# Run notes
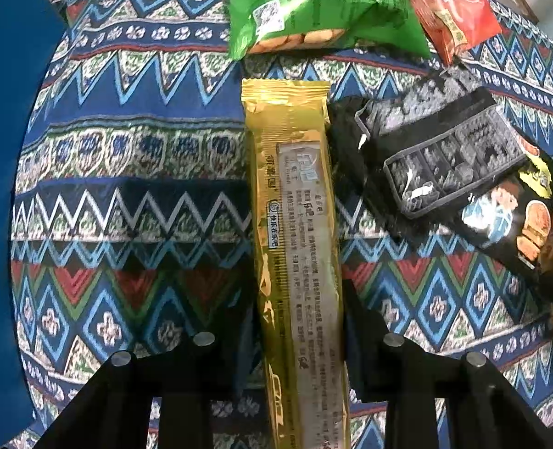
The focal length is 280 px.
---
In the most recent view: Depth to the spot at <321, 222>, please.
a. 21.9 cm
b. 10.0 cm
b
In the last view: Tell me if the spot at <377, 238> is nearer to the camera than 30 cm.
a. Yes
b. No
a
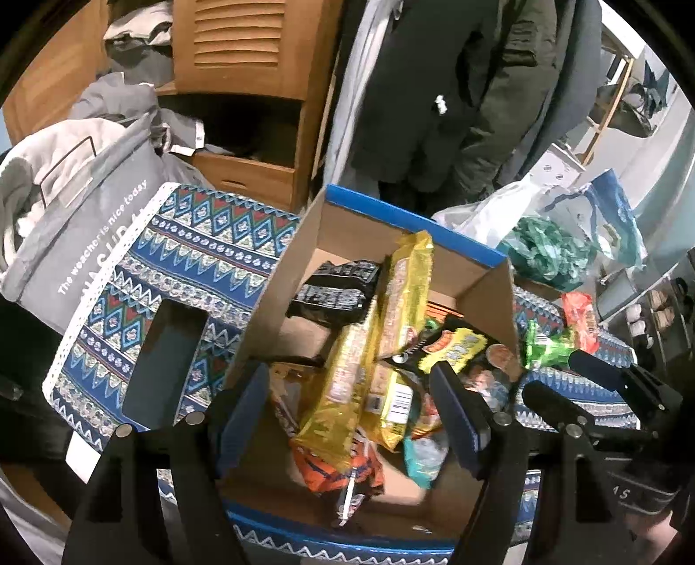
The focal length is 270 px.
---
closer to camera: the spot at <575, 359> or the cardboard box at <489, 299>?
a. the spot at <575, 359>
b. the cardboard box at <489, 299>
a
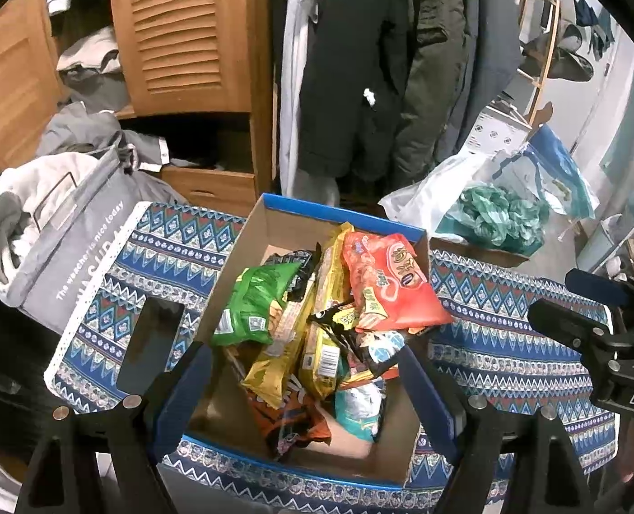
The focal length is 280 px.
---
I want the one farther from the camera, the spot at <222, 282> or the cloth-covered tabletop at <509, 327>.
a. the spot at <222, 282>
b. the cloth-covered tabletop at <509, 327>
b
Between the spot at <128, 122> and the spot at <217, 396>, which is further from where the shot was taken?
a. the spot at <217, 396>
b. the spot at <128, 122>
b
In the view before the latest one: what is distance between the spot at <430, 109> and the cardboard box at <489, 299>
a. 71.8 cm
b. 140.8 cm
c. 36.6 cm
c
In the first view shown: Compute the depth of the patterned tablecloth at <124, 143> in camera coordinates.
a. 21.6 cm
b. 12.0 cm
b
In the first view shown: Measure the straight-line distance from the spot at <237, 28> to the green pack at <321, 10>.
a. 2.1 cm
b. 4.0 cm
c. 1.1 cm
b
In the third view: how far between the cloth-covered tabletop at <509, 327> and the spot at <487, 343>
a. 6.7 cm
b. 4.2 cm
a
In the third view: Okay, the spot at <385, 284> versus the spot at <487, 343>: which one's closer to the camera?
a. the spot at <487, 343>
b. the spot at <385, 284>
b
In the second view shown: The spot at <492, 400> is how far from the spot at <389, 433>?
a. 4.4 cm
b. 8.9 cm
b
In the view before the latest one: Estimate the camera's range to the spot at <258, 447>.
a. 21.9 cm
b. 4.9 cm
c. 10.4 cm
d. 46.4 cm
a
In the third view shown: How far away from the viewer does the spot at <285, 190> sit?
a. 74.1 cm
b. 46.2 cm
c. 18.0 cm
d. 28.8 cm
a
